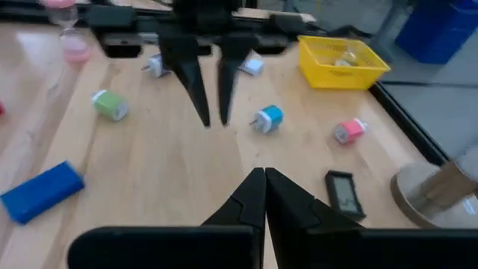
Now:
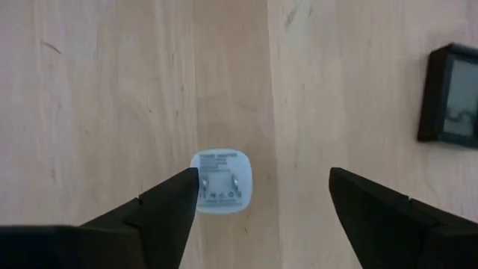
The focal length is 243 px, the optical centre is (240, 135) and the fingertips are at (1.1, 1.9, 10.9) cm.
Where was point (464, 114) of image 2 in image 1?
[348, 201]
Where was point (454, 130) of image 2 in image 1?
[347, 209]
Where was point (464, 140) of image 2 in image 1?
[354, 213]
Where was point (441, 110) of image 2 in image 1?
[336, 201]
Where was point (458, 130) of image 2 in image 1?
[348, 209]
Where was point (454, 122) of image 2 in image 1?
[345, 206]
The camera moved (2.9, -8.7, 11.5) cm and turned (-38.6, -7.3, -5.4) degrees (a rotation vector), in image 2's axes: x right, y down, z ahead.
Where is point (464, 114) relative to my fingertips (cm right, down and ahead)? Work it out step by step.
In image 1: (348, 201)
Lens distortion: small
Corrected for the turn = (348, 201) rotated by (38.6, 7.3, 5.4) degrees = (394, 42)
Shift in y = 42 - 114 = -72 px
Pixels from centre = 42 - 135 = -93 px
Depth = (focal length * move down - pixels from centre * move ahead) / shift = (243 * (-8.7) - (-93) * 11.5) / (-72) = (-2114.1 - (-1069.5)) / (-72) = -1044.6 / (-72) = 14.5 cm
Right of the camera ≈ 13.6 cm
Down from the camera ≈ -1.3 cm
Offset = (right, down, depth) - fingertips = (13.6, -1.3, 14.5) - (1.1, 1.9, 10.9) = (12.5, -3.2, 3.6) cm
Between the fingers? no
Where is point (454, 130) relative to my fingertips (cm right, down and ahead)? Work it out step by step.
In image 1: (347, 209)
Lens distortion: small
Corrected for the turn = (347, 209) rotated by (38.6, 7.3, 5.4) degrees = (389, 51)
Shift in y = 51 - 130 = -79 px
Pixels from centre = 51 - 135 = -84 px
Depth = (focal length * move down - pixels from centre * move ahead) / shift = (243 * (-8.7) - (-84) * 11.5) / (-79) = (-2114.1 - (-966)) / (-79) = -1148.1 / (-79) = 14.5 cm
Right of the camera ≈ 13.0 cm
Down from the camera ≈ -0.3 cm
Offset = (right, down, depth) - fingertips = (13.0, -0.3, 14.5) - (1.1, 1.9, 10.9) = (11.9, -2.2, 3.6) cm
Between the fingers? no
